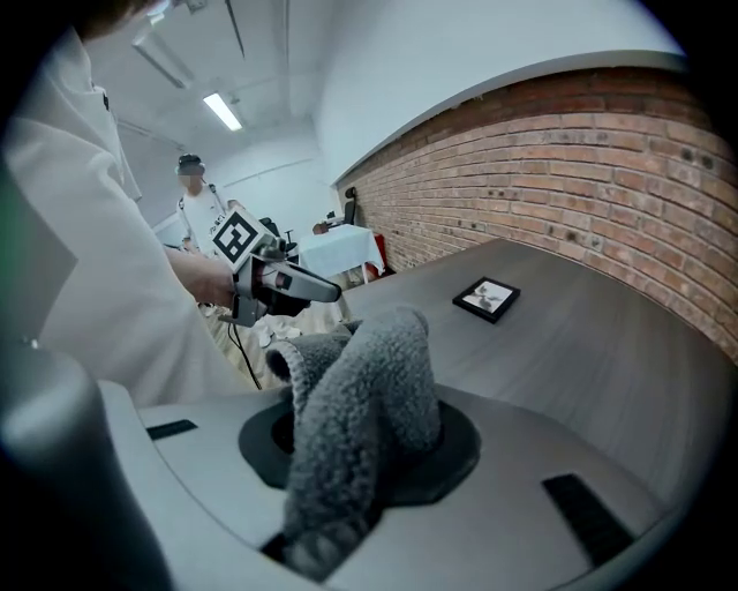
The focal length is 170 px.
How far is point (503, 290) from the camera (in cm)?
38.6
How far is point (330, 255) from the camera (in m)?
1.393
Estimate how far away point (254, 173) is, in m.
3.017
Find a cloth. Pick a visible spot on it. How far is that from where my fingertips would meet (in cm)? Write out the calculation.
Where the fingertips would meet: at (355, 374), depth ≈ 10.7 cm
Cloth: at (347, 247), depth ≈ 141.6 cm
Forward = object depth − fingertip depth = 141.6 − 10.7 = 130.9 cm
Right of the fingertips ≈ -14.4 cm
Down from the fingertips ≈ -42.2 cm
Distance = √(forward² + right² + down²) = √(130.9² + (-14.4)² + (-42.2)²) = 138.3 cm
